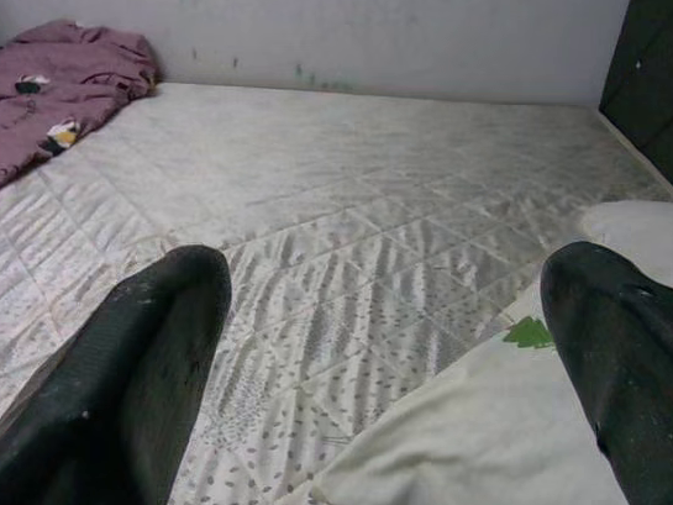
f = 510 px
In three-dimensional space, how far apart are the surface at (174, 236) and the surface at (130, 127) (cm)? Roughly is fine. 50 cm
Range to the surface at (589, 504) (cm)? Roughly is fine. 31 cm
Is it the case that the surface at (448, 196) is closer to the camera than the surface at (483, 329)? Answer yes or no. No
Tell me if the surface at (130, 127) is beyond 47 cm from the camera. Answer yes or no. Yes
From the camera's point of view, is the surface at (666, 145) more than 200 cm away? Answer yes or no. No
